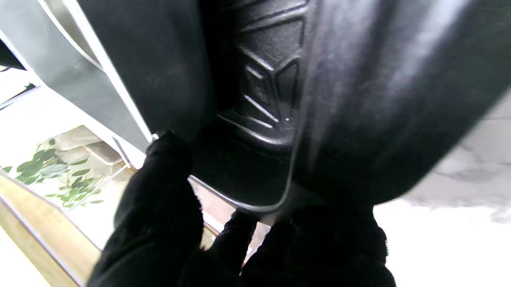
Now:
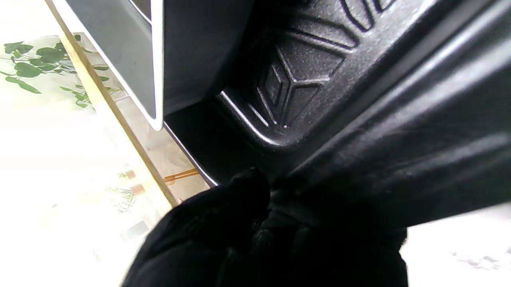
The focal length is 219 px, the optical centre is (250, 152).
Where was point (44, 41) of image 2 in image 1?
[19, 156]
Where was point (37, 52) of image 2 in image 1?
[18, 170]
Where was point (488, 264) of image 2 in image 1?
out of view
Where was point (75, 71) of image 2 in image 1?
[53, 175]
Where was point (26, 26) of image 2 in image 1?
[0, 149]
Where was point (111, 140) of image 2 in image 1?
[103, 231]
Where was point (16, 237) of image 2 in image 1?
out of view
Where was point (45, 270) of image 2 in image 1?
out of view
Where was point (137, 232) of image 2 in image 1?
out of view
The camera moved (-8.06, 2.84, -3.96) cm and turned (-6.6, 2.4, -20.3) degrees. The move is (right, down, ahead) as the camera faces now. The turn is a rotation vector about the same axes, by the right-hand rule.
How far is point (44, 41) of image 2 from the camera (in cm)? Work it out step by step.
Match in image 1: (19, 156)
Lens distortion: too large to triangulate
Depth ≈ 78.9 cm
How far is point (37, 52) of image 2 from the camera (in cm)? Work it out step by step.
Match in image 1: (18, 170)
Lens distortion: too large to triangulate
Depth ≈ 76.0 cm
